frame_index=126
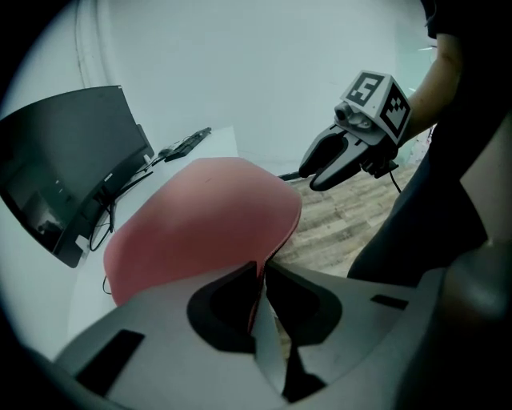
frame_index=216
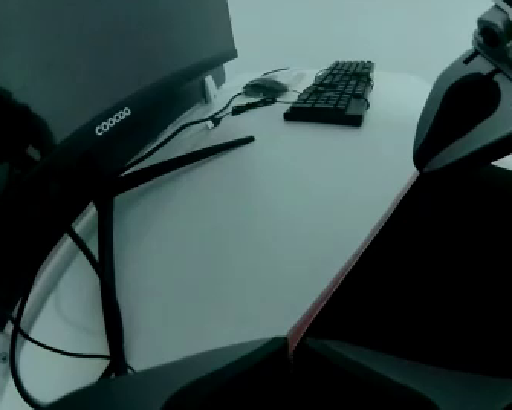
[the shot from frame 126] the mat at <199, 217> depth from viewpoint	7.6 inches.
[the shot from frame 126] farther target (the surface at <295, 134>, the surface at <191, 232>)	The surface at <295, 134>.
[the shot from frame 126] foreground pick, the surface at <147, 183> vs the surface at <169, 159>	The surface at <147, 183>.
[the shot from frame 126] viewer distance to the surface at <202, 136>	25.7 inches.
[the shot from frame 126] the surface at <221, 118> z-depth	31.5 inches.
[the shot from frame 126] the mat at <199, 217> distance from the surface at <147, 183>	15.6 inches.
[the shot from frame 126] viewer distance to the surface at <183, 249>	6.1 inches.
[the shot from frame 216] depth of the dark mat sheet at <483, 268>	5.2 inches.
